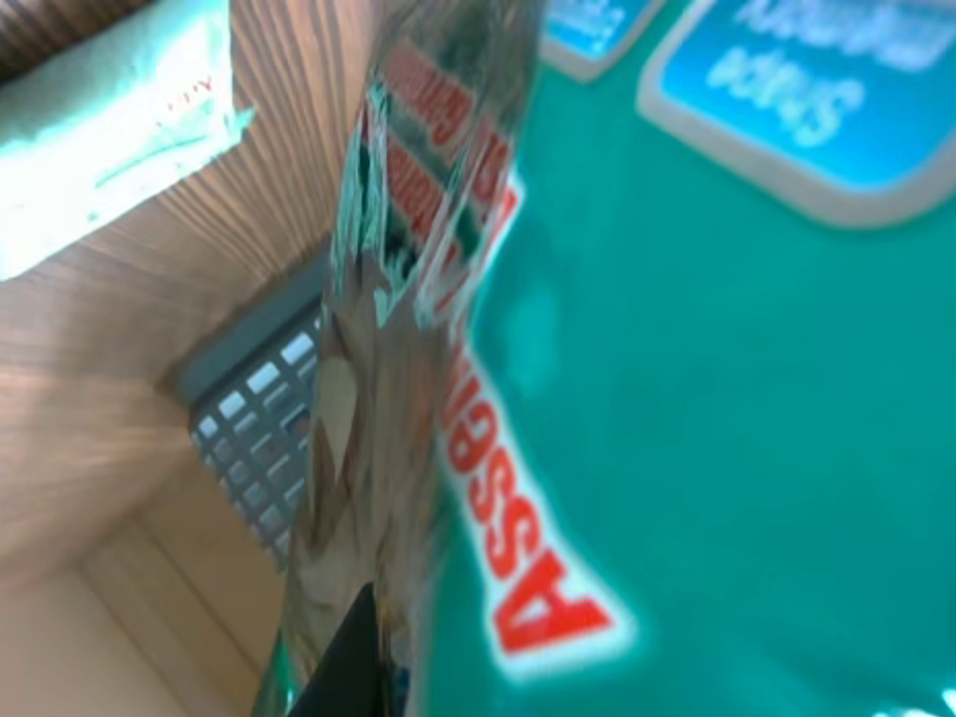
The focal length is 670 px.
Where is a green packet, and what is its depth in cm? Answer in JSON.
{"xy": [112, 124], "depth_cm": 21.5}
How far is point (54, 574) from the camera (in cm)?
84.8
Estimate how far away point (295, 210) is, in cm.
45.1
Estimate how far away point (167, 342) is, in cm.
48.0
